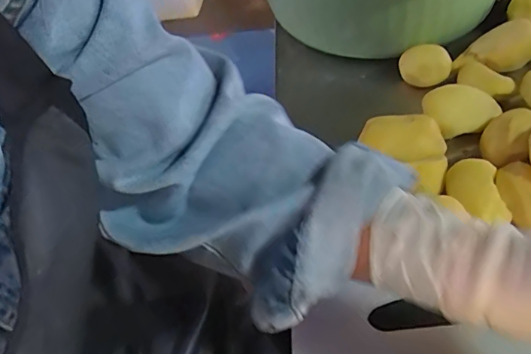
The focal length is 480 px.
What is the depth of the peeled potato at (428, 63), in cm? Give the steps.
Opposite edges: (398, 65), (452, 65)
Real span ≈ 6.7 cm
Span in the image = 452 - 398 = 54 px
Distance from the camera = focal length × real span / span in the image = 480 × 6.7 / 54 = 59.6 cm
